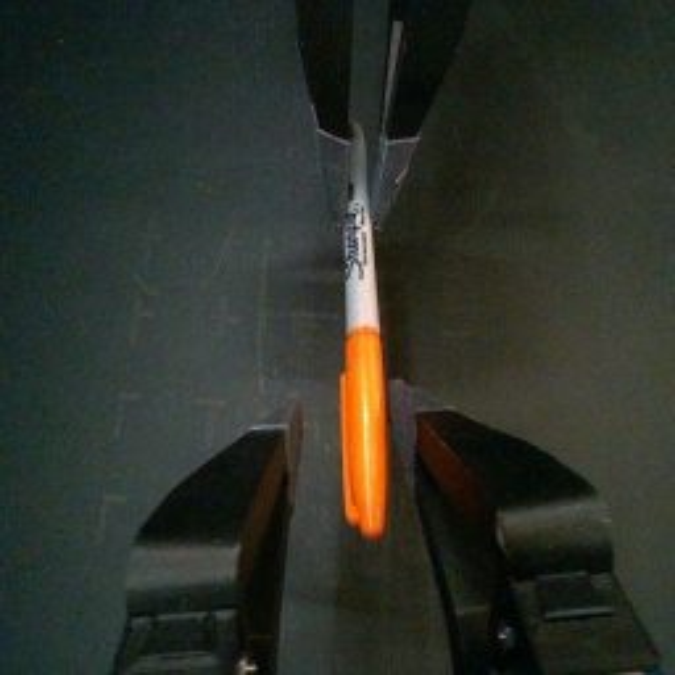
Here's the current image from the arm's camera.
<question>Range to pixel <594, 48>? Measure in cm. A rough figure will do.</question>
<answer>30 centimeters.</answer>
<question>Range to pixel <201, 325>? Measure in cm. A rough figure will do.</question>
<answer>23 centimeters.</answer>
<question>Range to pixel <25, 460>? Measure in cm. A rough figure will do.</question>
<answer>21 centimeters.</answer>
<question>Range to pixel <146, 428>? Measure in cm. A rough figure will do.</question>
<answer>22 centimeters.</answer>
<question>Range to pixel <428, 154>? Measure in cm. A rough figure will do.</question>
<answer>27 centimeters.</answer>
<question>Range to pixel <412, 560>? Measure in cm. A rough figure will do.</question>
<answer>20 centimeters.</answer>
